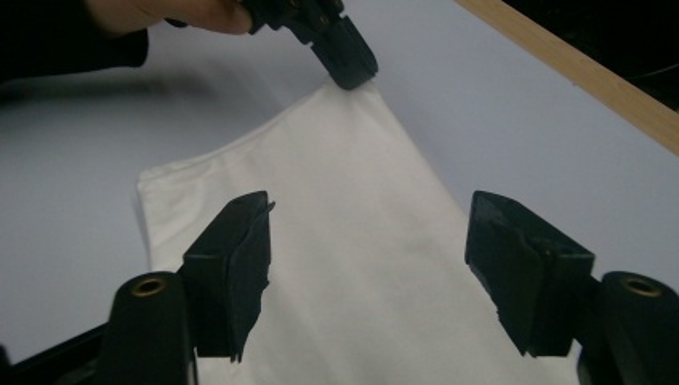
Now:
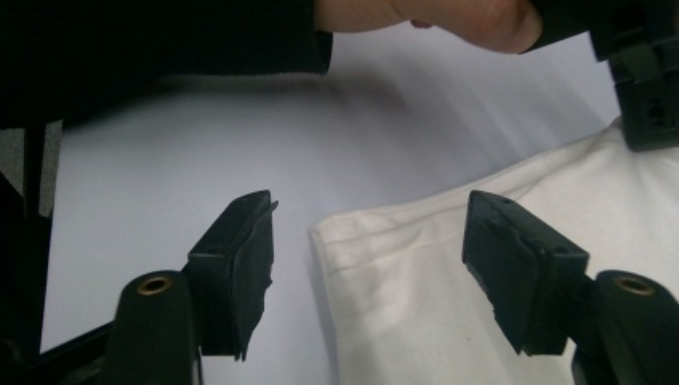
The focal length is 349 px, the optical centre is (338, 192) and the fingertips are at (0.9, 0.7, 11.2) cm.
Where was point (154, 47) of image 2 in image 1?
out of view
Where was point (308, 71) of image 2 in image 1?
[124, 65]
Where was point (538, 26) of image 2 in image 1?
[248, 15]
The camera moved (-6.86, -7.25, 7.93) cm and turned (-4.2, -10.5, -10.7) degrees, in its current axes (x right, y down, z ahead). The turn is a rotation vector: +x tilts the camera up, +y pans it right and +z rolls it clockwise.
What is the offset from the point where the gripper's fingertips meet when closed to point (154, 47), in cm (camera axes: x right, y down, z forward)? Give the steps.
Match in image 1: out of view, so can't triangulate
Depth by eye ≈ 16.0 cm
Right of the camera = (x − centre x) × depth ÷ focal length = (154 − 338) × 16.0 ÷ 349 = -8.4 cm
Down from the camera = (y − centre y) × depth ÷ focal length = (47 − 192) × 16.0 ÷ 349 = -6.6 cm
From the fingertips = (right, down, depth) − fingertips = (-8.4, -6.6, 16.0) − (0.9, 0.7, 11.2) = (-9.3, -7.3, 4.8) cm
Would the fingertips close on that exact spot? no
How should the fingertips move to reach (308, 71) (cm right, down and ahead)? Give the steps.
Match in image 1: (124, 65)
Lens distortion: small
With the camera's turn undone = (124, 65) rotated by (4.2, 10.5, 10.7) degrees = (226, 17)
Shift in x = 226 − 308 = -82 px
Pixels from centre = 226 − 338 = -112 px
Depth = (focal length × move right − pixels from centre × move ahead) ÷ shift = (349 × (-6.86) − (-112) × 7.93) ÷ (-82) = (-2394.14 − (-888.16)) ÷ (-82) = -1505.98 ÷ (-82) = 18.4 cm
Right of the camera = (x − centre x) × depth ÷ focal length = (308 − 338) × 18.4 ÷ 349 = -1.6 cm
Down from the camera = (y − centre y) × depth ÷ focal length = (71 − 192) × 18.4 ÷ 349 = -6.4 cm
From the fingertips = (right, down, depth) − fingertips = (-1.6, -6.4, 18.4) − (0.9, 0.7, 11.2) = (-2.5, -7.1, 7.2) cm
Would the fingertips close on that exact spot? no
